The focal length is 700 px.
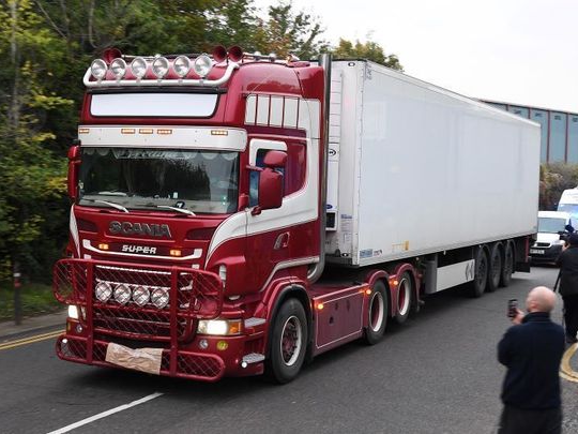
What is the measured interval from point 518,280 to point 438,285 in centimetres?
757

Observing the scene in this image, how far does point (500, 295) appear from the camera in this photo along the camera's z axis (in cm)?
1605

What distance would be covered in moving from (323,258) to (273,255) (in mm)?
1285

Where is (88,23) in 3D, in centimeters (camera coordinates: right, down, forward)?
(-397, -383, 1382)

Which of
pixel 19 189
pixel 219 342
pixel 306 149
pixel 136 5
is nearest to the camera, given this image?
pixel 219 342

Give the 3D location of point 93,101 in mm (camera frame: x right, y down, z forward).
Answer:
(-2170, -1284, 7762)

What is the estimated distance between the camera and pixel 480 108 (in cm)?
1382

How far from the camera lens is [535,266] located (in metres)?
24.2

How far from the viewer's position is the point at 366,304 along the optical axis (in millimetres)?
9672

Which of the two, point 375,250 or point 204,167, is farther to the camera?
point 375,250

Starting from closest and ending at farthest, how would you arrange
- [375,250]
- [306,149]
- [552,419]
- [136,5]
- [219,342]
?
[552,419], [219,342], [306,149], [375,250], [136,5]

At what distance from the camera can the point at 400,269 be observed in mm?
10898

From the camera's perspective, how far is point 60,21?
46.0 ft

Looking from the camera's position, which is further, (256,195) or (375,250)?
(375,250)

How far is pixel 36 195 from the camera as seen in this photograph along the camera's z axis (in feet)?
38.9

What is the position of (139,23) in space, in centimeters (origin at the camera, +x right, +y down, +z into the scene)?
(-312, -405, 1461)

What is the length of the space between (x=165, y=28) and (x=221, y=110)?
949cm

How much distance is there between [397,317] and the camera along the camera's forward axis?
11016 mm

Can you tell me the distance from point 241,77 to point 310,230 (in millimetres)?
2057

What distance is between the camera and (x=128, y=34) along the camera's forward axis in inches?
590

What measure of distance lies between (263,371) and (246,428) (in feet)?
4.30

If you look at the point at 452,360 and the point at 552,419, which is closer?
the point at 552,419

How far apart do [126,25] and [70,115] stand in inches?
84.9
